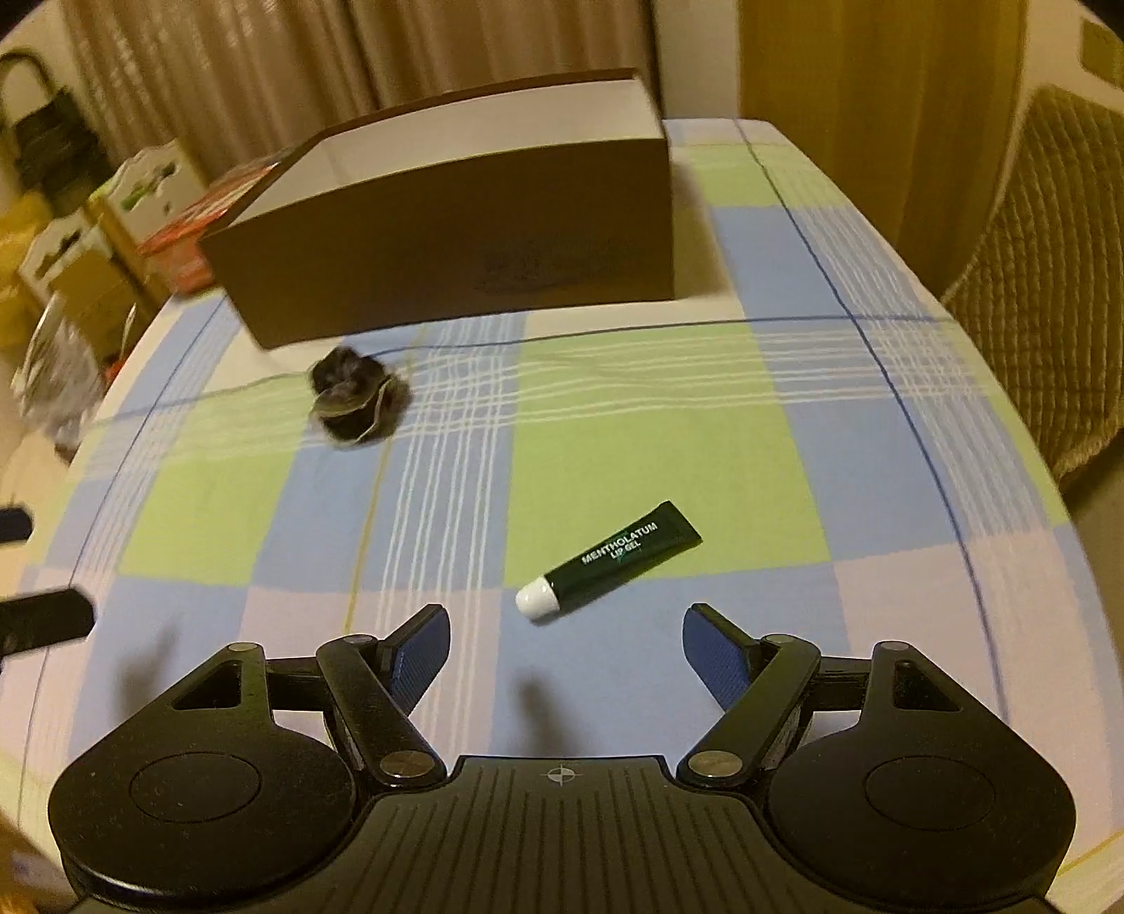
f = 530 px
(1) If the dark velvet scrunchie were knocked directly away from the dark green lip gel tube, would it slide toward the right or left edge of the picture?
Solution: left
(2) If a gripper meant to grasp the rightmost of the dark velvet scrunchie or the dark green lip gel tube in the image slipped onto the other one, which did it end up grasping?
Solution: the dark velvet scrunchie
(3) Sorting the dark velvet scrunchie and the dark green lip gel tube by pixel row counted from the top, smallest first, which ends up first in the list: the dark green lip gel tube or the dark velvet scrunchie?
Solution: the dark velvet scrunchie
